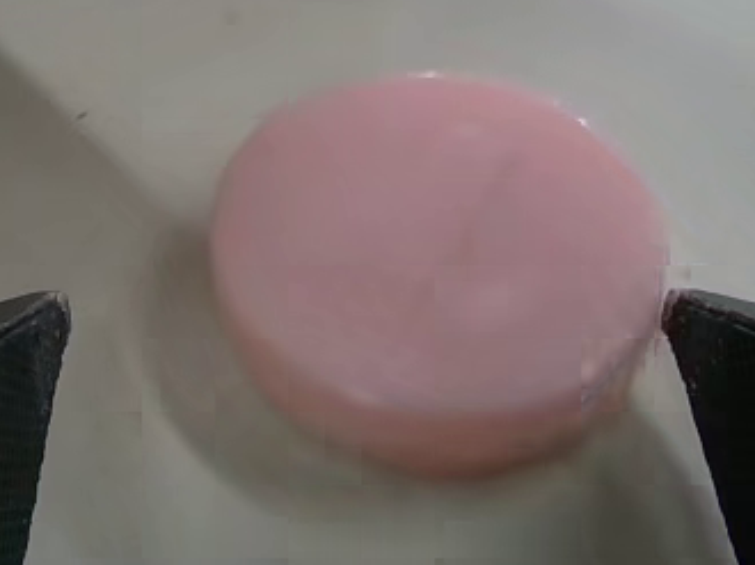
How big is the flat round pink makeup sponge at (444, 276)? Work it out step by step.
True size ≈ 5.0 cm
Opposite edges: (210, 241), (661, 309)
Apparent size = sqrt((661 - 210)^2 + (309 - 241)^2) = 456 px
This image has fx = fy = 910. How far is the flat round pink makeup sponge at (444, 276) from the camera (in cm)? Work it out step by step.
Distance from the camera = focal length * true size / apparent size = 910 * 5.0 / 456 = 10.0 cm
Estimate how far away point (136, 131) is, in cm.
13.6
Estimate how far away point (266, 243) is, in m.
0.10
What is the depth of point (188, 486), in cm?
9.7
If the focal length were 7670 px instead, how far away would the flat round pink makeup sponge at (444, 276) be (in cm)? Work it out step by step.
Distance from the camera = focal length * true size / apparent size = 7670 * 5.0 / 456 = 84.1 cm
